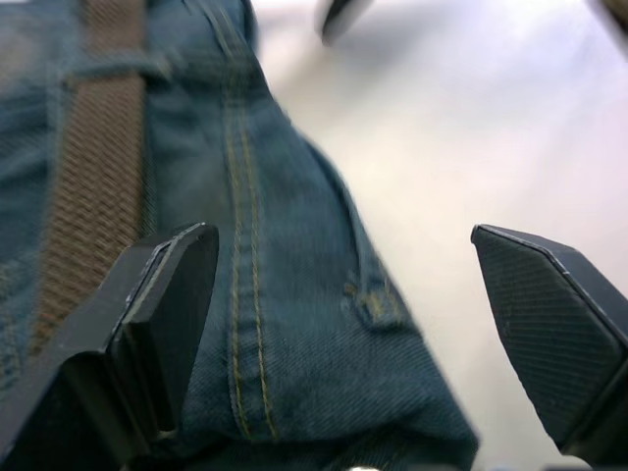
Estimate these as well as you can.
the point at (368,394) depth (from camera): 10.4 cm
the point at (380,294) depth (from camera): 13.0 cm
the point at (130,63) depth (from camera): 21.1 cm
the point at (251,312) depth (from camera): 12.1 cm
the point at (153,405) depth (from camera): 6.5 cm
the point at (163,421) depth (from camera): 6.7 cm
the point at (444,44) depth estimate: 24.1 cm
